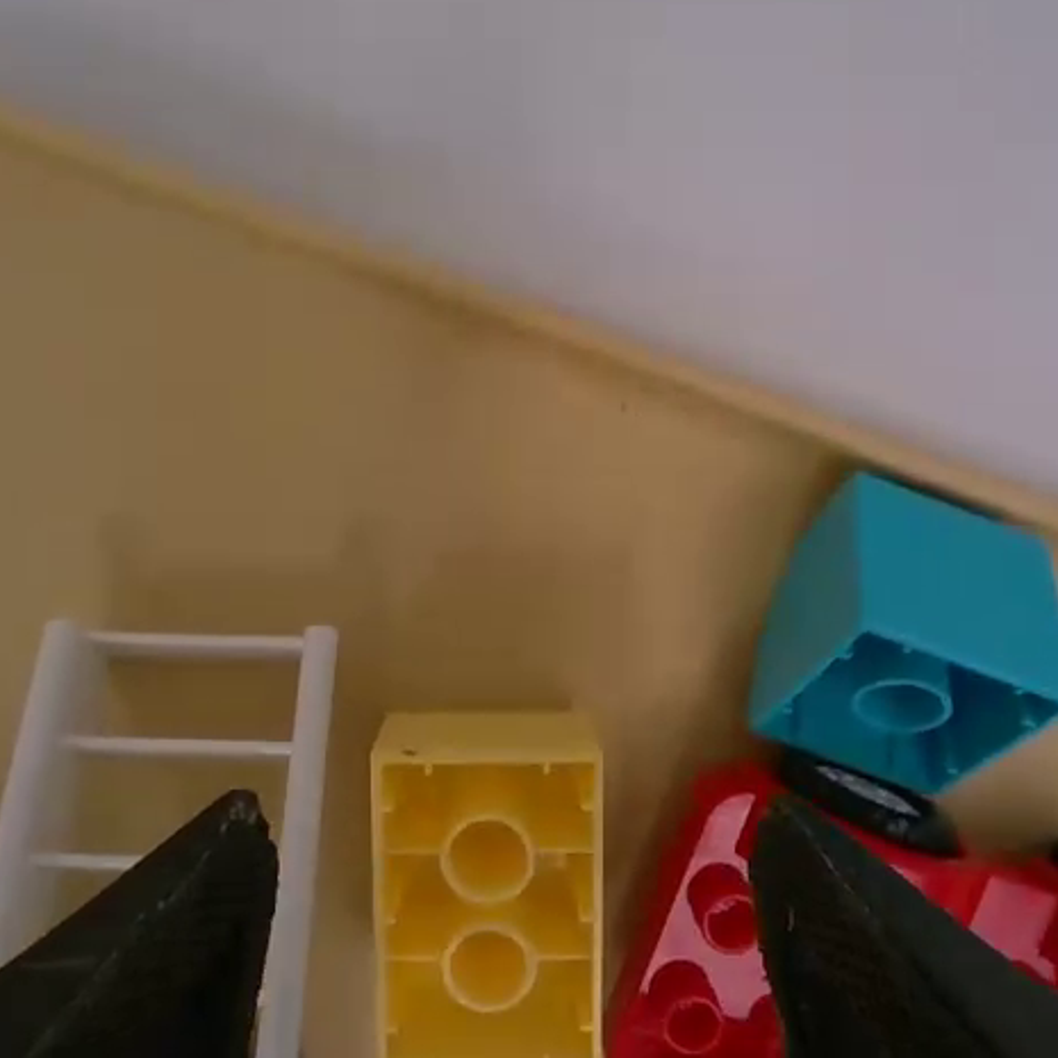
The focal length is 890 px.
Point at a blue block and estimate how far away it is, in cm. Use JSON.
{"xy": [918, 658], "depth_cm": 12.2}
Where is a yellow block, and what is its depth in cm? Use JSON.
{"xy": [488, 797], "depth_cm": 12.6}
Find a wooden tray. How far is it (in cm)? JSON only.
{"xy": [71, 385], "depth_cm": 13.9}
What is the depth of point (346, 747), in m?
0.145
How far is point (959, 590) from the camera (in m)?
0.121
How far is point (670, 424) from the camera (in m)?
0.139
